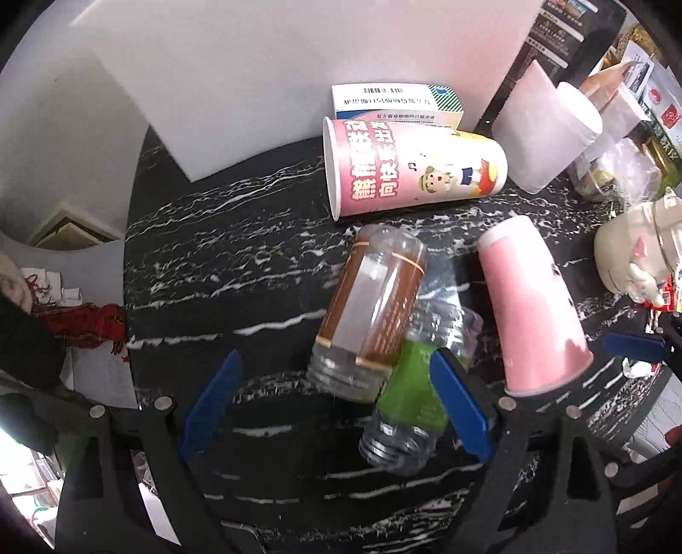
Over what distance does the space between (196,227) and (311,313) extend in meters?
0.16

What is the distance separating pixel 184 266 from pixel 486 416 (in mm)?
280

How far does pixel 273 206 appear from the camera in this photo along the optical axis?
253mm

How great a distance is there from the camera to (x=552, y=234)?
23.2cm

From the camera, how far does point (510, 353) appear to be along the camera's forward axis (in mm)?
170

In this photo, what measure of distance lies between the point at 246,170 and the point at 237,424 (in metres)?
0.27

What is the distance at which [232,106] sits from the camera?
0.632 ft

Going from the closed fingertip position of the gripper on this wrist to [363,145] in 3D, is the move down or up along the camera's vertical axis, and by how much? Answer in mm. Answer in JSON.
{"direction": "up", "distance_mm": 125}

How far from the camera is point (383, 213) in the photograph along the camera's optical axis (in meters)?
0.25

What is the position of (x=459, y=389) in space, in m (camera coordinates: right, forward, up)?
(0.046, 0.083, -0.043)

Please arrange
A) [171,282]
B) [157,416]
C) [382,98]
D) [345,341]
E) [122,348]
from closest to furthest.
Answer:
[157,416] < [345,341] < [382,98] < [171,282] < [122,348]

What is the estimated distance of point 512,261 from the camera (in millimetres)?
171

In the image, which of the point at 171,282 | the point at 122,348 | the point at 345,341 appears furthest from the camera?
the point at 122,348

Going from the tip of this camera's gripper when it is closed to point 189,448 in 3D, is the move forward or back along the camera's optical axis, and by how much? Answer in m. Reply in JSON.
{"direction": "back", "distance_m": 0.074}

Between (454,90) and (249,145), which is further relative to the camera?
(249,145)

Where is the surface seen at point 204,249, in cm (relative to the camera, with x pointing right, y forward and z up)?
(-13.7, 24.7, 2.5)

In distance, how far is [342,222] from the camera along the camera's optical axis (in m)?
0.24

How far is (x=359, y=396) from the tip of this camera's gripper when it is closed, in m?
0.06

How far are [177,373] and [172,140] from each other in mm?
238

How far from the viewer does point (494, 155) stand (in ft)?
0.61

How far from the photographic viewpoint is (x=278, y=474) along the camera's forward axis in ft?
0.64

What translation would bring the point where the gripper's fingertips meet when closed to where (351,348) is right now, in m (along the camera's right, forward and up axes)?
(0.010, 0.034, -0.014)

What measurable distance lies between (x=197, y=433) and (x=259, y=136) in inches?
10.49

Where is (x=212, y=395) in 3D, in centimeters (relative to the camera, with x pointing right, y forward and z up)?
(-4.7, 8.3, -4.6)

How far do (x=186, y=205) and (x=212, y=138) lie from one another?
0.09m

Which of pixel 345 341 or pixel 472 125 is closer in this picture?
pixel 345 341

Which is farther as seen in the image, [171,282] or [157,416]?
[171,282]
